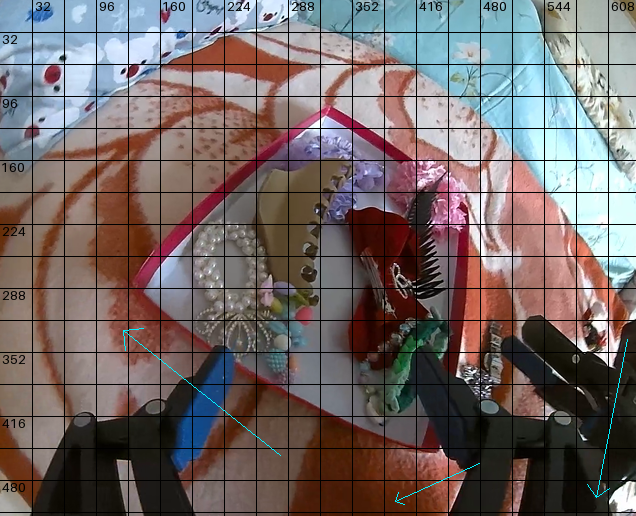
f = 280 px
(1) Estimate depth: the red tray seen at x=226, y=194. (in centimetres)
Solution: ~19.0 cm.
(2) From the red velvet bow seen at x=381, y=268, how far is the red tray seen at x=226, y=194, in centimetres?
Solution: ~12.5 cm.
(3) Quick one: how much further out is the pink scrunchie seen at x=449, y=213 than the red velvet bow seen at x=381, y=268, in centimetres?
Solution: ~6.3 cm.
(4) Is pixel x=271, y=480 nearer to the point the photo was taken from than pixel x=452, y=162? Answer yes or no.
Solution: Yes.
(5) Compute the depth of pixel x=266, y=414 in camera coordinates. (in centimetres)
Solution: ~14.4 cm.
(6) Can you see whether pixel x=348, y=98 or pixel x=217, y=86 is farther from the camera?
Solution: Pixel x=348, y=98.
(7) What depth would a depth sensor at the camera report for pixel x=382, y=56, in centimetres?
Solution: ~41.2 cm.
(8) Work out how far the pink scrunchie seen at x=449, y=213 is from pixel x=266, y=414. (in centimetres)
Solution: ~25.0 cm.
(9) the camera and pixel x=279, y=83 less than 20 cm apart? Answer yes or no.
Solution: No.
